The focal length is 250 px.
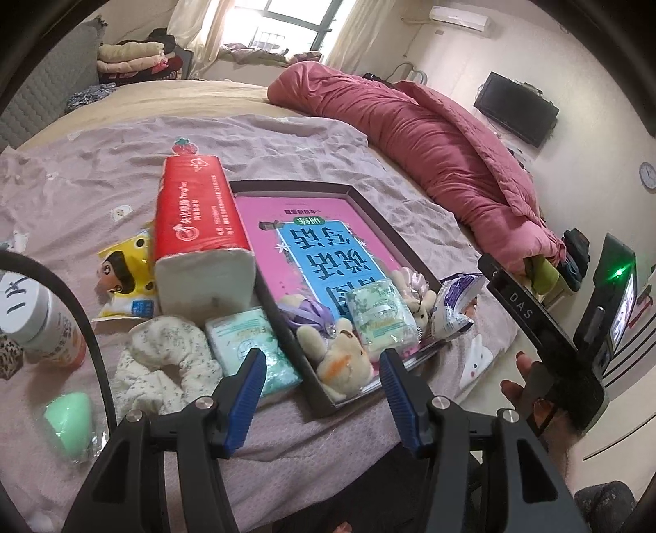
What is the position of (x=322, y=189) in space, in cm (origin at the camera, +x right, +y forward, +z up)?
(-0.5, 39.8, 16.1)

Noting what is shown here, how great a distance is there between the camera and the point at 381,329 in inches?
9.03

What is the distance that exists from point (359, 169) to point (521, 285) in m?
0.524

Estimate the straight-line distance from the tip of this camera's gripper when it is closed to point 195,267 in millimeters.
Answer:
100

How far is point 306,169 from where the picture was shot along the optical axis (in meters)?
0.472

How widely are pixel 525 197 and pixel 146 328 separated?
0.746 m

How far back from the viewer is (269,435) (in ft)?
0.527

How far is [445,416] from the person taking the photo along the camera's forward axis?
6.7 cm

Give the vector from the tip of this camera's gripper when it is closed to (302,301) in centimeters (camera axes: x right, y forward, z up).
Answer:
(-1.8, 7.6, 2.3)

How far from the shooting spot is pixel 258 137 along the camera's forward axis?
1.649ft

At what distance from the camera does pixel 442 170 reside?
2.018ft

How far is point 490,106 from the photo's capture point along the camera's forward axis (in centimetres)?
150.6

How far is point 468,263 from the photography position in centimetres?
45.4

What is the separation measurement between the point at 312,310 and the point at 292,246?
0.127m

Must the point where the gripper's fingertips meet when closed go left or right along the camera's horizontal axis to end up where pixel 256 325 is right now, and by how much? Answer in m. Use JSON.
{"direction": "left", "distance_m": 0.056}

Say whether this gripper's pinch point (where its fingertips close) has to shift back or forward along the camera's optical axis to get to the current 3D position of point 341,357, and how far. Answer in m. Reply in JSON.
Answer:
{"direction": "forward", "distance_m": 0.052}

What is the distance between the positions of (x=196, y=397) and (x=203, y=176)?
0.646 feet

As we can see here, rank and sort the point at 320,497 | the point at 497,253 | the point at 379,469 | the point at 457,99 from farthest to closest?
the point at 457,99, the point at 497,253, the point at 379,469, the point at 320,497

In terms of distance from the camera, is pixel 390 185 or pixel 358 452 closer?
pixel 358 452

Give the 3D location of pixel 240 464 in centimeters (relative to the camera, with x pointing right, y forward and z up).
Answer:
(-6.2, 14.4, -13.1)

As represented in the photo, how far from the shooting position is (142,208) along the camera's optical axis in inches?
10.37

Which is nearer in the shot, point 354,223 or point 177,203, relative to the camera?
point 177,203

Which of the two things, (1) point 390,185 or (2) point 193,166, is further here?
(1) point 390,185

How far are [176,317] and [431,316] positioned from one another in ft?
0.851

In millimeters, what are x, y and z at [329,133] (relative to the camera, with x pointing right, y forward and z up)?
(13, 649, 455)

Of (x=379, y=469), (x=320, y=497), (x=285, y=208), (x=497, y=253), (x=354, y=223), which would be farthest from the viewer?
(x=497, y=253)

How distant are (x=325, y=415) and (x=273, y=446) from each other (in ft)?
0.157
